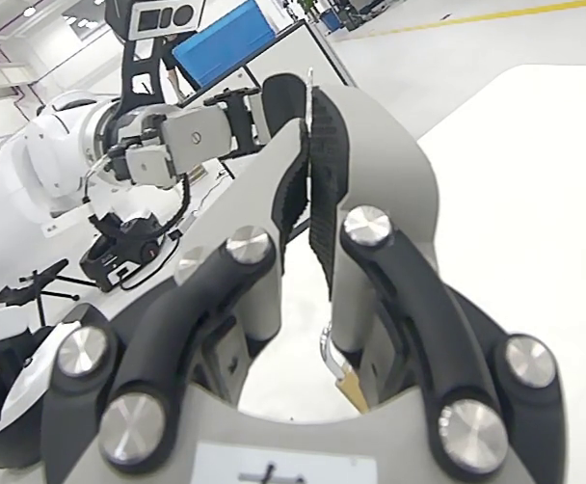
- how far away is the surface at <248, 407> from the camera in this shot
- Looks like 18.3 in.
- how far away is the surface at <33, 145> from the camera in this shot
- Looks like 16.5 in.
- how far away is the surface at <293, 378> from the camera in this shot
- Looks like 17.7 in.
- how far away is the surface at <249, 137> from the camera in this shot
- Looks like 13.2 in.
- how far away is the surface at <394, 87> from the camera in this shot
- Looks like 139.1 in.
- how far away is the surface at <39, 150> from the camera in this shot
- Looks like 16.4 in.
